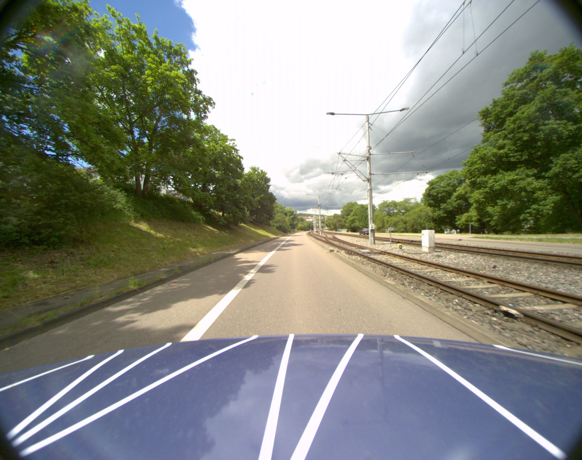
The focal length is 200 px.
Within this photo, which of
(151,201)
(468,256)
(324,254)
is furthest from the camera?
(151,201)

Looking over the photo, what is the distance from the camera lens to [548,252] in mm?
10605

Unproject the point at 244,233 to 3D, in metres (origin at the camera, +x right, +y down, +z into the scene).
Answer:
(-7.06, 0.25, 30.39)

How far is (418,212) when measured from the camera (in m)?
50.4

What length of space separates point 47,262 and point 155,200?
39.0 feet

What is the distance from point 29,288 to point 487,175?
1380 inches

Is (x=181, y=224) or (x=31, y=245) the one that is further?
(x=181, y=224)

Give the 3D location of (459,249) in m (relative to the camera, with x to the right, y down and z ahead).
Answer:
(10.46, 1.07, 12.76)

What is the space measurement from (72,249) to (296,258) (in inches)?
375

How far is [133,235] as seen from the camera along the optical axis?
10822mm

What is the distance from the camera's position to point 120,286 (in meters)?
6.01

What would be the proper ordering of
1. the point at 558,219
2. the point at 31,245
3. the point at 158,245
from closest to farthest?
the point at 31,245, the point at 158,245, the point at 558,219

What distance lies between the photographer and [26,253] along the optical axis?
241 inches

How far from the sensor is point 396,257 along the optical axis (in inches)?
393

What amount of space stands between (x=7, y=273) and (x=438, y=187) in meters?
65.9

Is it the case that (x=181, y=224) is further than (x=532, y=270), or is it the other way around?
(x=181, y=224)

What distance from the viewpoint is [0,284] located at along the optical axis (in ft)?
15.8

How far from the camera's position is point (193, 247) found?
44.1 feet

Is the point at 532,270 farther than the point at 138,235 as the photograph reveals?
No

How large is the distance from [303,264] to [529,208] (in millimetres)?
24375

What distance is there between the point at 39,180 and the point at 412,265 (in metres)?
12.9

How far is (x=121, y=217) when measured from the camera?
12.2 metres

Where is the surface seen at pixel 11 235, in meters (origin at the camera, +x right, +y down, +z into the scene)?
(-7.46, 0.10, 5.42)
